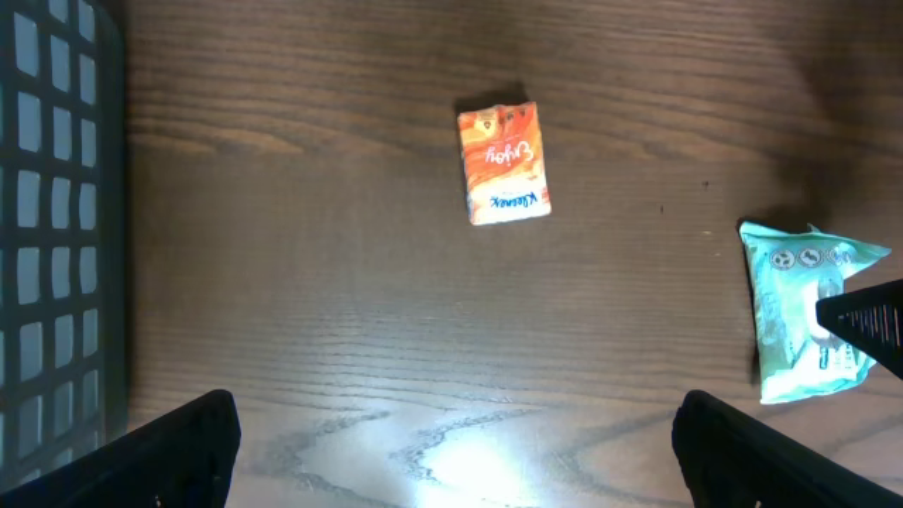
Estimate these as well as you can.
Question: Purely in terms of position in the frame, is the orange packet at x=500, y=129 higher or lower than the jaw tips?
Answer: higher

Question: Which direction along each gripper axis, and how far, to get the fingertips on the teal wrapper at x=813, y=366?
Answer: 23.6 cm right; 12.5 cm down; 16.6 cm forward

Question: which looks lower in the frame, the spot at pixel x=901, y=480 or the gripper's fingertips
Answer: the spot at pixel x=901, y=480

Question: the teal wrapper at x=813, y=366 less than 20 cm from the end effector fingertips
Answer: nope

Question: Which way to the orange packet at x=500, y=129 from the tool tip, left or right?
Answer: right

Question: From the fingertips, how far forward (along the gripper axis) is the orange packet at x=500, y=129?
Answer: 22.9 cm

